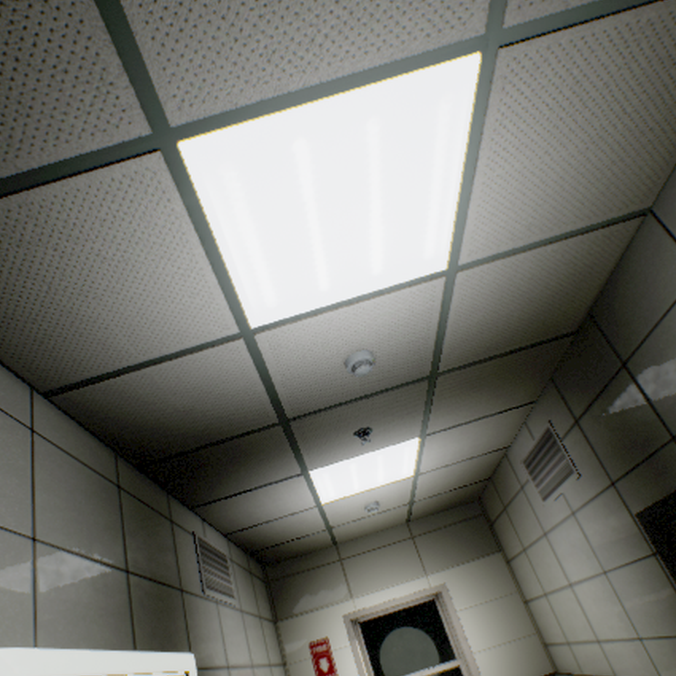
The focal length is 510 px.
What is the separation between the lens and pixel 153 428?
9.14 ft

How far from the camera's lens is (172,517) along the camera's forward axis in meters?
3.50

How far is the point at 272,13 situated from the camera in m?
1.40

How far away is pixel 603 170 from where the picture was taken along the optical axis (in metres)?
2.26

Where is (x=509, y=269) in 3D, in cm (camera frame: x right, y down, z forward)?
(84, -32, 262)

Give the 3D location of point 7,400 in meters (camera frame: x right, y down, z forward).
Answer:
(-1.36, 0.26, 2.01)

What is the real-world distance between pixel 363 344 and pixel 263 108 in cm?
141

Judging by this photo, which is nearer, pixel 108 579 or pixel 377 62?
pixel 377 62

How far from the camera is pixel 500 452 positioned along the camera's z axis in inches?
202

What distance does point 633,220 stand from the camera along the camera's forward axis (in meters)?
2.60

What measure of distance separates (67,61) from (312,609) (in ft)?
20.7

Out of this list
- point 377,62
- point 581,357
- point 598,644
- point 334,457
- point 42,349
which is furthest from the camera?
point 598,644

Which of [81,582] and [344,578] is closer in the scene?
[81,582]

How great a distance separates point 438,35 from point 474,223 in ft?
2.72

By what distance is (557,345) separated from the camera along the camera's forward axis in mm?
3492

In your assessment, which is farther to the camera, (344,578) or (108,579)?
(344,578)

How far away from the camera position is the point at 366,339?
2724 mm

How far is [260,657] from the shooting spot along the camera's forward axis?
4.61 m

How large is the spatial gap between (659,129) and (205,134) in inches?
68.9

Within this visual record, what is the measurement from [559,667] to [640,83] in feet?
19.3

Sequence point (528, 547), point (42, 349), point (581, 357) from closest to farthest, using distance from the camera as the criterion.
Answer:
point (42, 349) < point (581, 357) < point (528, 547)

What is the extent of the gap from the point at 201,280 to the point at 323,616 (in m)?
5.48

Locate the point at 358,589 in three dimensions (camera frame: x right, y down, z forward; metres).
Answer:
(0.26, 3.23, 6.17)
